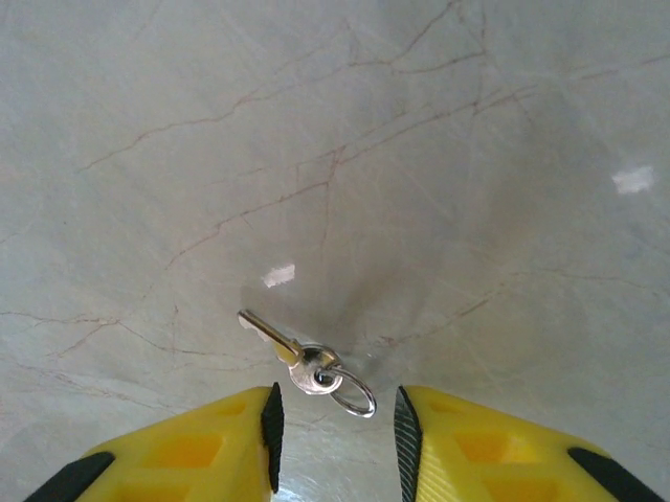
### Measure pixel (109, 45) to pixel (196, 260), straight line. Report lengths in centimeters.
4.7

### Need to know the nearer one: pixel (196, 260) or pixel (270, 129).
pixel (270, 129)

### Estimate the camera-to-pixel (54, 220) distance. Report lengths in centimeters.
10.3

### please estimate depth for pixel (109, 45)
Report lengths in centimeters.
7.5

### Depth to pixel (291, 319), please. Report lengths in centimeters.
9.8

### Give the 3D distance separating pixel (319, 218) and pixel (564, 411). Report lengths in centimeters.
6.9

